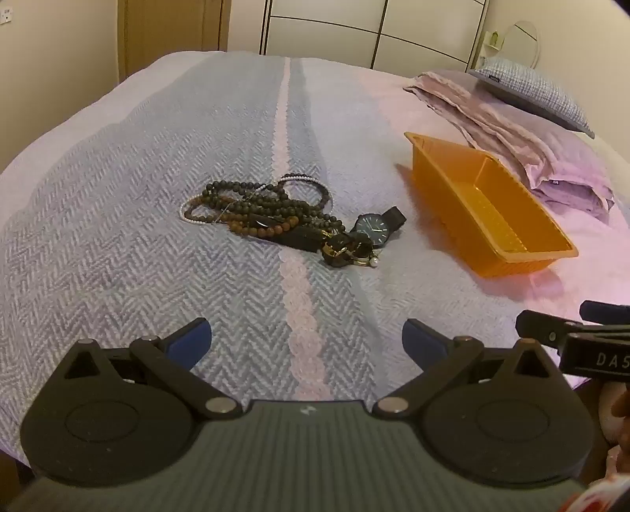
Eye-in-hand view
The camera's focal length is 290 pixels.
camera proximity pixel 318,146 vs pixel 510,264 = Pixel 510,264.
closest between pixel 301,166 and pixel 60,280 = Pixel 60,280.
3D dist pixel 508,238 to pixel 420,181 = 16.7 cm.
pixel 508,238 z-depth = 37.8 cm.
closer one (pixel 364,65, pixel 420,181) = Pixel 420,181.
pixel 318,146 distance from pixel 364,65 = 205.9 cm.
